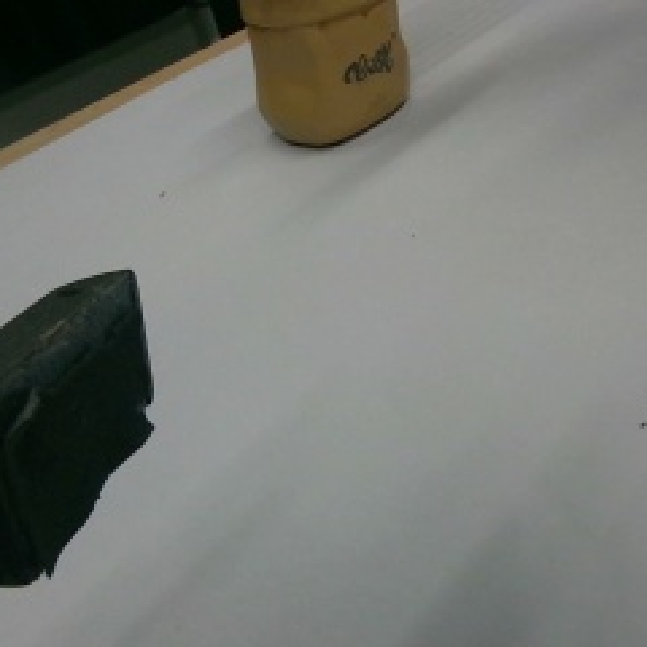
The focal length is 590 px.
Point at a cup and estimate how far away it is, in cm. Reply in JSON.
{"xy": [327, 66], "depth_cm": 27.8}
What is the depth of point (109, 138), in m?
0.379
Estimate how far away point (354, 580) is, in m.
0.139
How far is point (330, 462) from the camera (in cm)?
16.6
